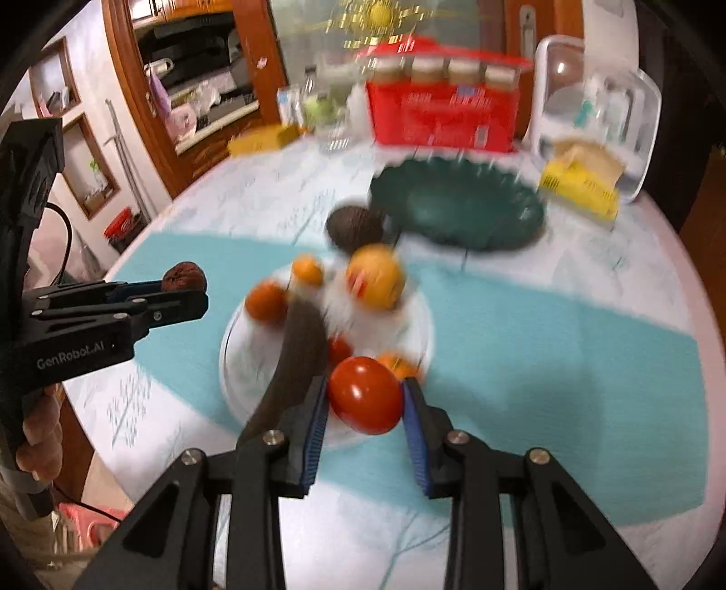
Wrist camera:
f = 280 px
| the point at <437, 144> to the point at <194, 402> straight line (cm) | 57.5 |
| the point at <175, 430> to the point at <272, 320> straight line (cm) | 14.9 |
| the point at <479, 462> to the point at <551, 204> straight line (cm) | 42.5 |
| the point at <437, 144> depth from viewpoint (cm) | 46.4 |
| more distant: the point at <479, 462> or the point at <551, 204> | point at <551, 204> |
